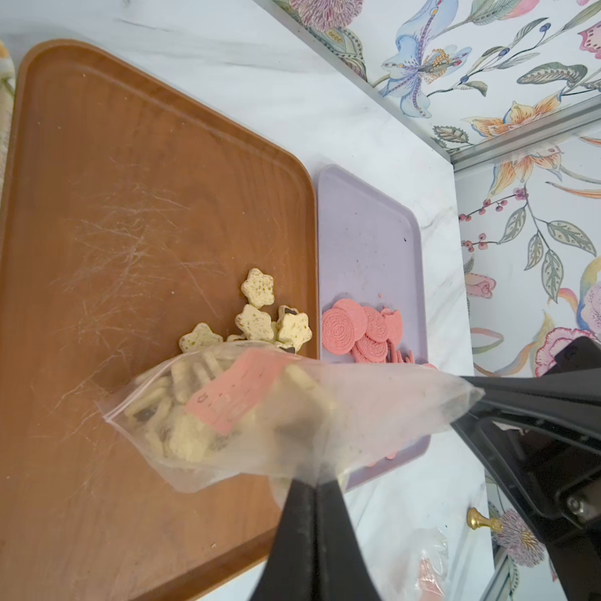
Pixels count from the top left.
Question: When the brown tray near (152,199) is dragged toward the photo's centre, which side of it trails, right or left?
A: right B: left
Answer: B

Question: If this photo were rotated 90 degrees counterclockwise, would the brown tray near (152,199) end up nearer the top or bottom?
A: bottom B: top
Answer: A

